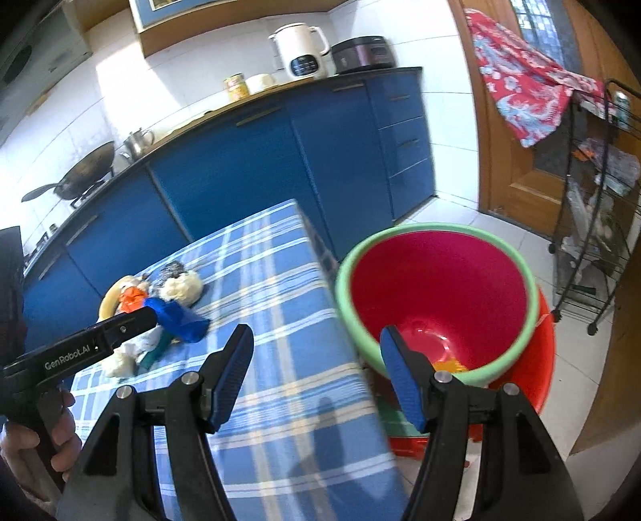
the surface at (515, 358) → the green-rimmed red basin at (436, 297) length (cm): 24.5
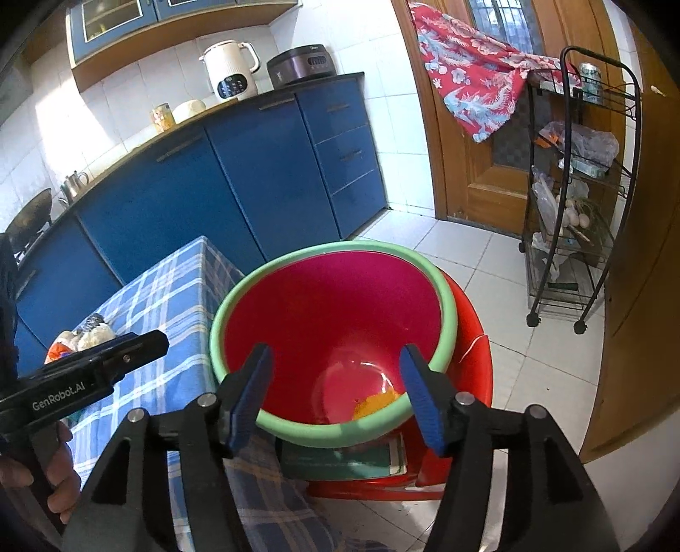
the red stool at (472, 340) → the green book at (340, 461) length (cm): 29.2
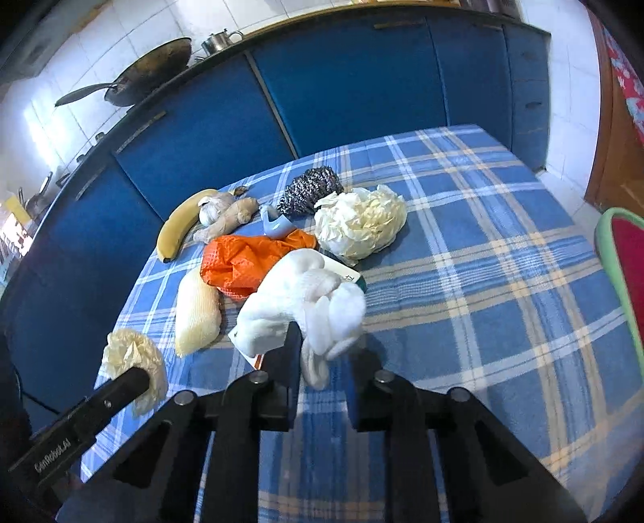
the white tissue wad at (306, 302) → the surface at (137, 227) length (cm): 63.4
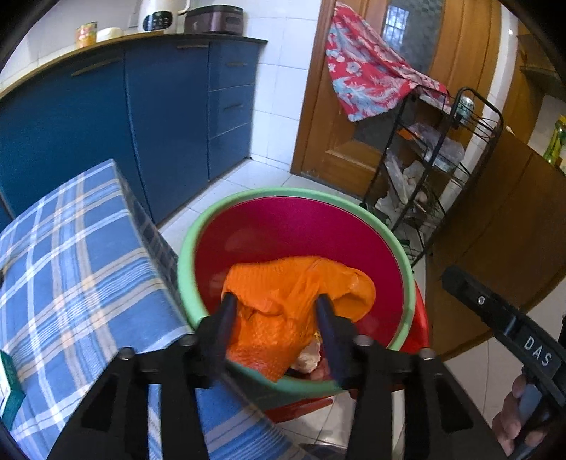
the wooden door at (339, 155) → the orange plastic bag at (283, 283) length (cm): 114.4
